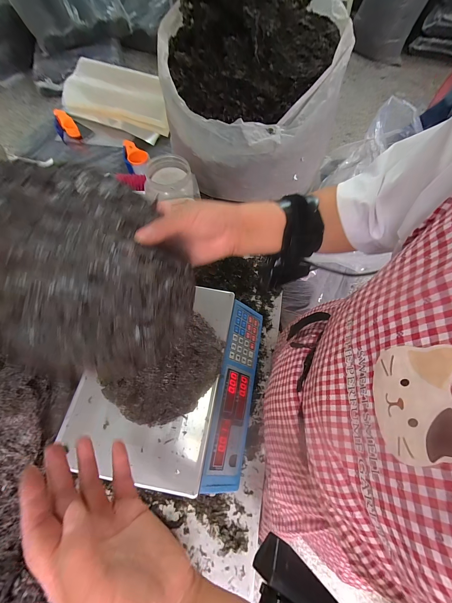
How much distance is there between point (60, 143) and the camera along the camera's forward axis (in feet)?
3.540

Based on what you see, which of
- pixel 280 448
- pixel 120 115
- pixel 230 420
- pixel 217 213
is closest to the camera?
pixel 217 213

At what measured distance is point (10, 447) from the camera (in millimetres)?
357

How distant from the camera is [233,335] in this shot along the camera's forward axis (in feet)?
1.593

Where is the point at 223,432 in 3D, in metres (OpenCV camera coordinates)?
(-0.005, 0.228, 0.426)

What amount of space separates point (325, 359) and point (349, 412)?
0.055 metres

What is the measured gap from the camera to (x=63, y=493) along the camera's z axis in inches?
7.94

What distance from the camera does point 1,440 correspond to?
0.356m

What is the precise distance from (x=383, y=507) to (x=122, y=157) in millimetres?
1231

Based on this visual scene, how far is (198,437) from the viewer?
1.235 ft

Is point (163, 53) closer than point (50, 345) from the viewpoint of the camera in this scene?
No

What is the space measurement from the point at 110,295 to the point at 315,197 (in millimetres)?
267

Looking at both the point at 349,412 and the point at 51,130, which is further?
the point at 51,130

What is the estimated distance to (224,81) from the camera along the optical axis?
0.652 meters

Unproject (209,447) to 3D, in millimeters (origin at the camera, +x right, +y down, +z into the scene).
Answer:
(-26, 238, 399)

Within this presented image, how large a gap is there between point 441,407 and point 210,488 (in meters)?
0.373

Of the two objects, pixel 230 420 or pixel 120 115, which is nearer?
pixel 230 420

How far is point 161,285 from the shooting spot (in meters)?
0.245

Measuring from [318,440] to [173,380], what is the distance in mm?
245

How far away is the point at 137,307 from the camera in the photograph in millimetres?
219

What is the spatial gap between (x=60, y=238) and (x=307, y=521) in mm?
419

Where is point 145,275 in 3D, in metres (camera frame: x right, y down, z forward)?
(-0.078, -0.025, 0.237)

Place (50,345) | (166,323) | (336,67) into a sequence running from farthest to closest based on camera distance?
(336,67)
(166,323)
(50,345)
